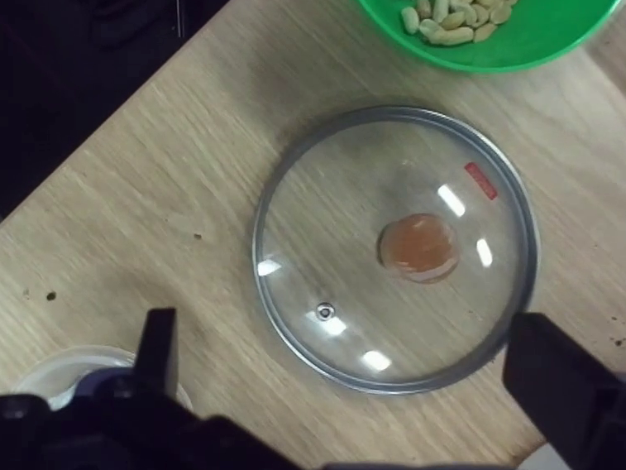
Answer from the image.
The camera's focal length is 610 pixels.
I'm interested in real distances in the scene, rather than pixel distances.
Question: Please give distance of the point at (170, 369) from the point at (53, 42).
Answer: From the point at (170, 369) to the point at (53, 42) it is 1105 mm.

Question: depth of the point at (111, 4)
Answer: Measured from the camera, the point at (111, 4) is 554 mm away.

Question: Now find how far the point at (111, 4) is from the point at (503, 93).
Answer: The distance from the point at (503, 93) to the point at (111, 4) is 367 mm.

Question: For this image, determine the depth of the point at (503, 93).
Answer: From where the picture was taken, the point at (503, 93) is about 388 mm away.

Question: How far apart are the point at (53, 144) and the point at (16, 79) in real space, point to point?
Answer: The straight-line distance between the point at (53, 144) and the point at (16, 79) is 136 mm.

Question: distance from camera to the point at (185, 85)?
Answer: From the viewpoint of this photo, the point at (185, 85) is 352 mm away.

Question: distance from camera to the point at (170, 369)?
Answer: In this image, the depth of the point at (170, 369) is roughly 128 mm.

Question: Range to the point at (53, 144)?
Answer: The camera is separated from the point at (53, 144) by 1057 mm.

